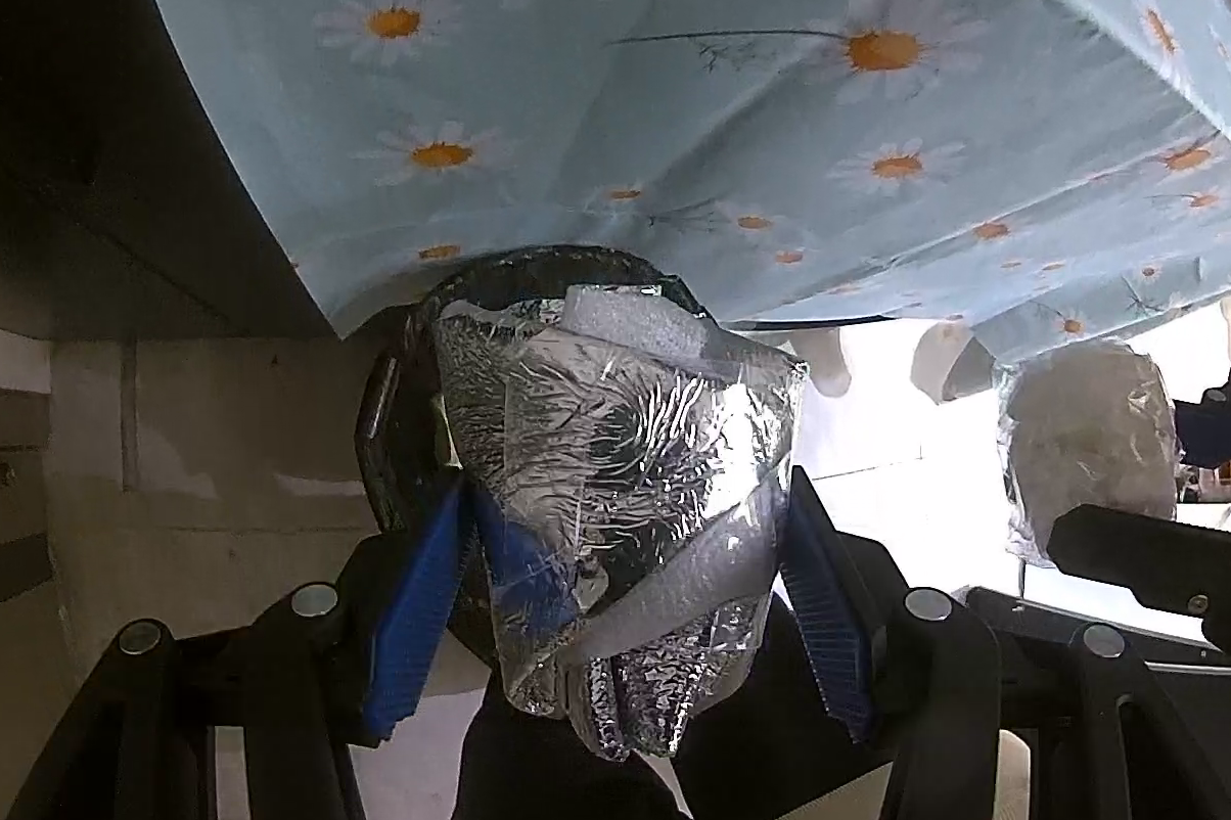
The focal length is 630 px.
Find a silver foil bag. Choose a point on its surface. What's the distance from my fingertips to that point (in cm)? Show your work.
Where the fingertips would meet: at (625, 488), depth ≈ 13.1 cm
Silver foil bag: at (626, 463), depth ≈ 9.8 cm
Ahead = object depth − fingertip depth = 9.8 − 13.1 = -3.3 cm
Right of the fingertips ≈ 0.0 cm
Down from the fingertips ≈ -1.3 cm
Total distance = √(ahead² + right² + down²) = √((-3.3)² + 0.0² + (-1.3)²) = 3.5 cm
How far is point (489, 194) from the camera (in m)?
0.277
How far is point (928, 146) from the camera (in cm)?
22.4
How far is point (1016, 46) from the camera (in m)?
0.145
